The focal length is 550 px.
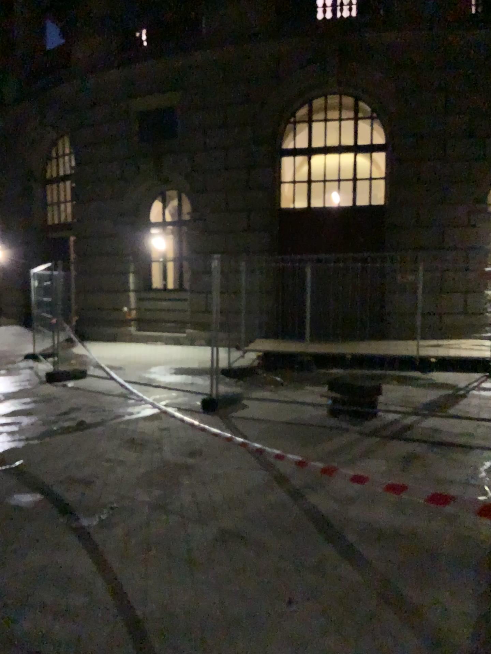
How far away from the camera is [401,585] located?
276cm

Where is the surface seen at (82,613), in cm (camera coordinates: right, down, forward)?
(-73, 132, 246)

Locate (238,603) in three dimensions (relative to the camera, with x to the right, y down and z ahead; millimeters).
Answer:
(-31, 1332, 2576)

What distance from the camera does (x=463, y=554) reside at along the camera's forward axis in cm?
313

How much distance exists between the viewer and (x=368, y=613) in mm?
2521

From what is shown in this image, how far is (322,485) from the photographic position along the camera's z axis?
13.9ft

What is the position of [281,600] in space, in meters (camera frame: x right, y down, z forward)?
(0.18, 1.34, 2.61)

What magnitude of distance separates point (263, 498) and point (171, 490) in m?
0.68

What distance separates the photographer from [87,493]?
3918mm

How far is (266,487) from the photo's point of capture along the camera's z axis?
13.6ft

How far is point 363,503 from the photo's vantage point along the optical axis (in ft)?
12.8

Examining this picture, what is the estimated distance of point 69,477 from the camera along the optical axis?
4.23 meters

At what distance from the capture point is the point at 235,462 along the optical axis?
15.8 feet

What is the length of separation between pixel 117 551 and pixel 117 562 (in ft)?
0.38
